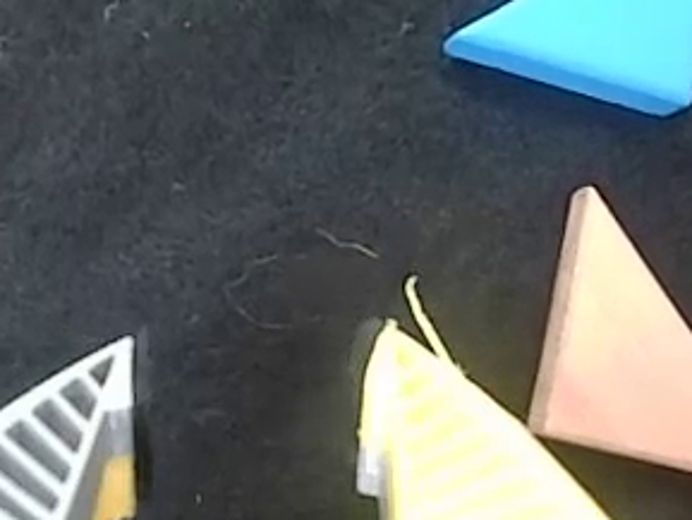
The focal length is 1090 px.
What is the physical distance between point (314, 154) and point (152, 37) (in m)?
0.029

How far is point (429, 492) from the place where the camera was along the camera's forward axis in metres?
0.106

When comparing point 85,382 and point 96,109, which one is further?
point 96,109

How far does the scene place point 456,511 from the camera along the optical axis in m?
0.103

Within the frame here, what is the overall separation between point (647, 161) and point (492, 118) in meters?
0.023

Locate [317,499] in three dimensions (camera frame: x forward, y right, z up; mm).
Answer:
(151, -4, -33)

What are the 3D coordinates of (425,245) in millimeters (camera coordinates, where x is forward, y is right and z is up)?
(157, 11, 2)

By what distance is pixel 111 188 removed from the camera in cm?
15.0

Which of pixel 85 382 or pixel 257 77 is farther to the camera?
pixel 257 77

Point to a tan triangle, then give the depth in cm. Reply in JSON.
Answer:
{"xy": [635, 363], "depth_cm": 15.8}

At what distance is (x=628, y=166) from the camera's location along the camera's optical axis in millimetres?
163

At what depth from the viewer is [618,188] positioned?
0.162 metres

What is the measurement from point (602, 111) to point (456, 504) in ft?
0.258

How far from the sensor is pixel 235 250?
5.99 inches

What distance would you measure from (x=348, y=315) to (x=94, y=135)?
0.044 meters

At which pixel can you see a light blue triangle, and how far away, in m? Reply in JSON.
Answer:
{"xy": [611, 17], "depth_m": 0.157}

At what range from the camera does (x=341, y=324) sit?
154 millimetres

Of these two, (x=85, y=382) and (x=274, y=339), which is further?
(x=274, y=339)

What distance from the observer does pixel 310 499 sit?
151mm
